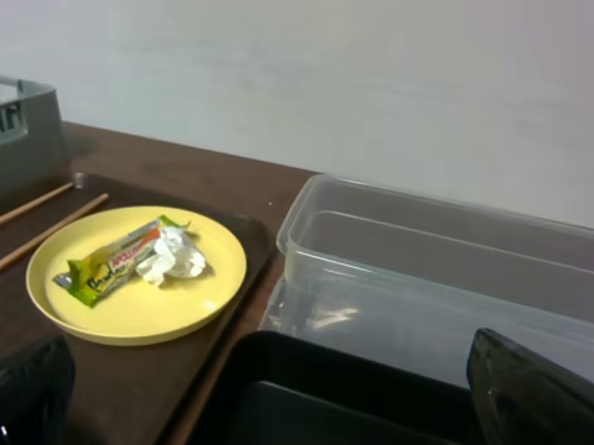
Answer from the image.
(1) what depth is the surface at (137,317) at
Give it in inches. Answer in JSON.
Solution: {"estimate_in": 12.4}
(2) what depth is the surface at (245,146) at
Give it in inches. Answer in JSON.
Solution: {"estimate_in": 25.0}
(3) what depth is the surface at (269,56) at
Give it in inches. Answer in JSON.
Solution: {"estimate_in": 22.2}
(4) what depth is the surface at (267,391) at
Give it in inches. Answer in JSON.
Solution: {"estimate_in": 11.0}
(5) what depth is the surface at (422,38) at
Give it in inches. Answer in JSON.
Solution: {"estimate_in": 20.5}
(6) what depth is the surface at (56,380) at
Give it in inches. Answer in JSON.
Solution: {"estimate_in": 3.4}
